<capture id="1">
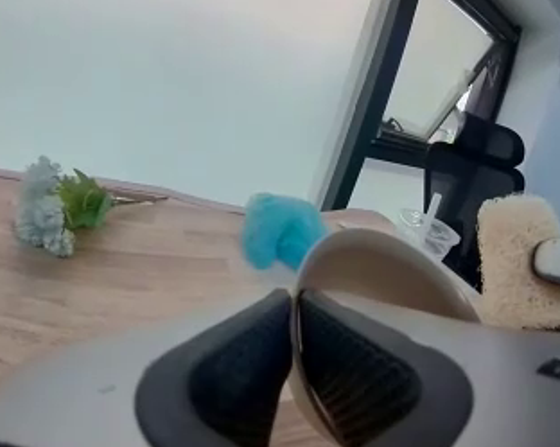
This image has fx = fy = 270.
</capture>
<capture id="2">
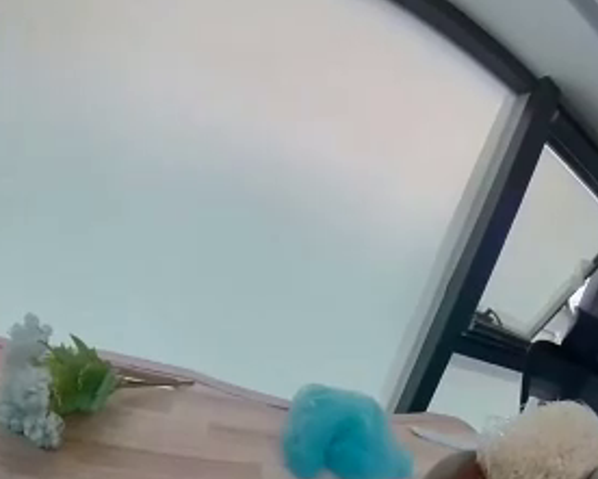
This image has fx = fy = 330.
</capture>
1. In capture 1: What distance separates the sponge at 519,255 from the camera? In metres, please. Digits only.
0.139
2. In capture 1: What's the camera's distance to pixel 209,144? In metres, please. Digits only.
0.843
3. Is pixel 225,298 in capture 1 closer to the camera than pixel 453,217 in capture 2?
Yes
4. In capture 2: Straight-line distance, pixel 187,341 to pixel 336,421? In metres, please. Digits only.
0.588
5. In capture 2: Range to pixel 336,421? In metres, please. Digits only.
0.353
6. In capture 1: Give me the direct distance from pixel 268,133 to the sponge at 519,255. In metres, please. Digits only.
0.844
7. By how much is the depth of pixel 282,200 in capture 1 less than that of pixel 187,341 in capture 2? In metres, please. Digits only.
0.371
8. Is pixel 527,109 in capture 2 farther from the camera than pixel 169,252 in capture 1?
Yes
